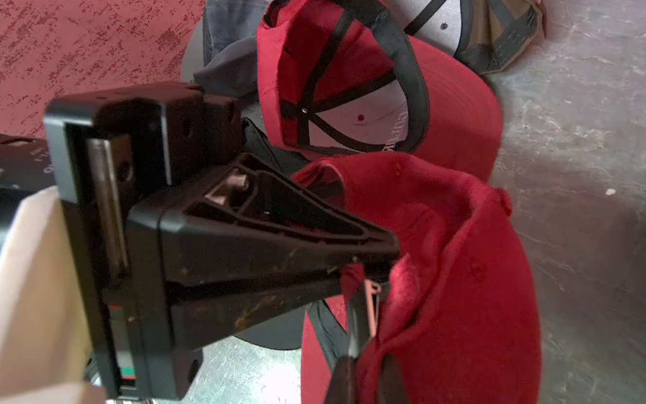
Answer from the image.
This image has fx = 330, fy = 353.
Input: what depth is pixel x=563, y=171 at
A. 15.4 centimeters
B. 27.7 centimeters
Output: B
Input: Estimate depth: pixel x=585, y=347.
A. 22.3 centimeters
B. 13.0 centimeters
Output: A
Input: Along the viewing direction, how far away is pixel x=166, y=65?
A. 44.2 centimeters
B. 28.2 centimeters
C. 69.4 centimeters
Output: C
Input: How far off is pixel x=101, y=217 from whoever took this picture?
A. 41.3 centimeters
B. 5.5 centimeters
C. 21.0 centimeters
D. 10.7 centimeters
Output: D
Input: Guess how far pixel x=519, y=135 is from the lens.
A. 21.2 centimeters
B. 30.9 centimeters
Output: B
